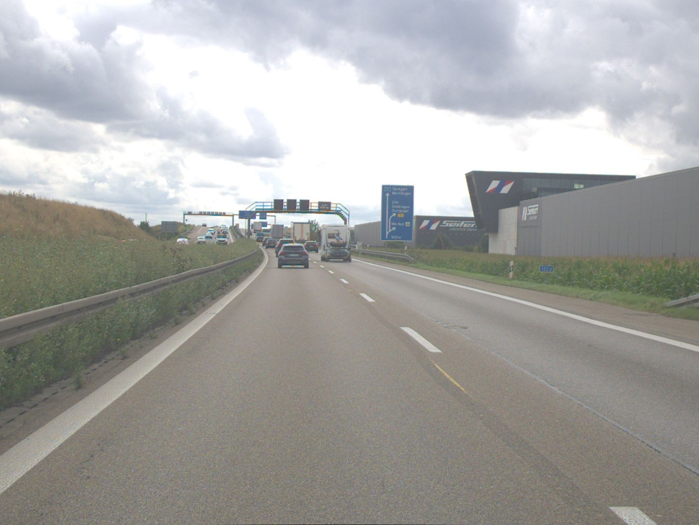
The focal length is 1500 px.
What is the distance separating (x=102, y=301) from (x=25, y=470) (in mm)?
9538

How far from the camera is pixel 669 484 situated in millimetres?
9537

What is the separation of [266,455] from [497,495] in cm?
217

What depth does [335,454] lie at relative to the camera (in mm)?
10787

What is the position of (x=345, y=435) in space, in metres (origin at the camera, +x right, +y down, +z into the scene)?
(-0.03, 1.36, 11.83)

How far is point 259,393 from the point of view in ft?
49.3

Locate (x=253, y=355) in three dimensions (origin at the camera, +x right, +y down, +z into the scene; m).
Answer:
(-1.28, 1.22, 19.87)

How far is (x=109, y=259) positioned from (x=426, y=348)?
468 cm

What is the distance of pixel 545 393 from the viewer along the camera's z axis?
15.2m

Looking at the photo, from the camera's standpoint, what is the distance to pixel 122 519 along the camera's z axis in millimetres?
8156

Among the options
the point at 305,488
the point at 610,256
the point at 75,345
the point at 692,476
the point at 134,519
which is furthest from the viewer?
the point at 610,256

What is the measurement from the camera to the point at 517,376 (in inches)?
678

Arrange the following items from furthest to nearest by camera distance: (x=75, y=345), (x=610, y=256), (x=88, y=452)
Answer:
(x=610, y=256) → (x=75, y=345) → (x=88, y=452)

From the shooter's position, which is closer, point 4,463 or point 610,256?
point 4,463

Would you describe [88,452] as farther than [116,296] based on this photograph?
No

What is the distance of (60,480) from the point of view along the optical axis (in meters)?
9.49

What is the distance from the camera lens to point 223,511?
842cm

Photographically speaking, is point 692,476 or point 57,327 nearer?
point 692,476

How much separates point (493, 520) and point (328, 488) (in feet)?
4.38

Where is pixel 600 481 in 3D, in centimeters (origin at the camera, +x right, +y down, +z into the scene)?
(161, 140, 967)

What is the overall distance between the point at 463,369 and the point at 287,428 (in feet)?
19.5

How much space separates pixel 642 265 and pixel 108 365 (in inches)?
1832

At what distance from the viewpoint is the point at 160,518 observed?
8241 mm
